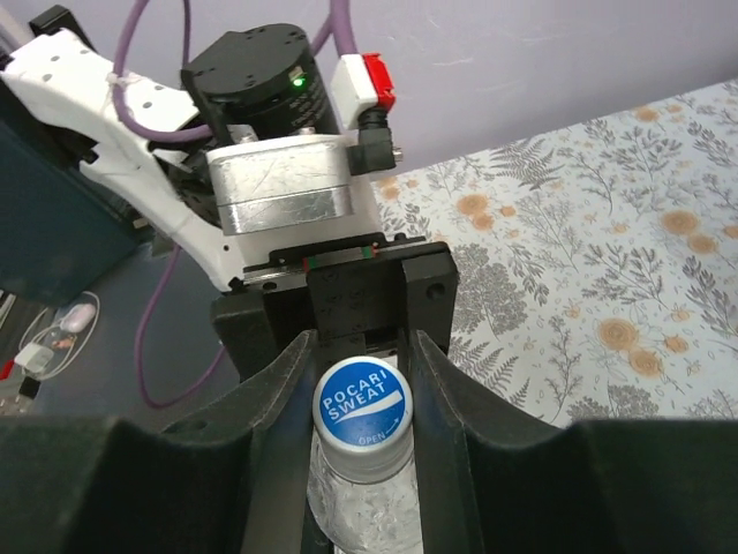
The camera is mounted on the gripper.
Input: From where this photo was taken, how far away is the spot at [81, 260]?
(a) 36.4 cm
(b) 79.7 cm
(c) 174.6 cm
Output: (b) 79.7 cm
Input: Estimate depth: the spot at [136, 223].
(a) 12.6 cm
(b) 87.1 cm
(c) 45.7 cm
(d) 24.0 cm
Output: (b) 87.1 cm
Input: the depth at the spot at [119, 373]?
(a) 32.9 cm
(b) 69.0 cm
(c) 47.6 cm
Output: (b) 69.0 cm
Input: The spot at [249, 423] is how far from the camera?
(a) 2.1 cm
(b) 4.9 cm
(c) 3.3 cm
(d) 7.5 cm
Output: (d) 7.5 cm
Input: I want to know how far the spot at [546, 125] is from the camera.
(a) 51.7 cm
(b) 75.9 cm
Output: (b) 75.9 cm
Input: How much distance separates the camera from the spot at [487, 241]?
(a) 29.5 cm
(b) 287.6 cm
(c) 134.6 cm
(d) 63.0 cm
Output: (d) 63.0 cm
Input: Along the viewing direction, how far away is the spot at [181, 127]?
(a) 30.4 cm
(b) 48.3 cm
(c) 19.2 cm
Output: (a) 30.4 cm
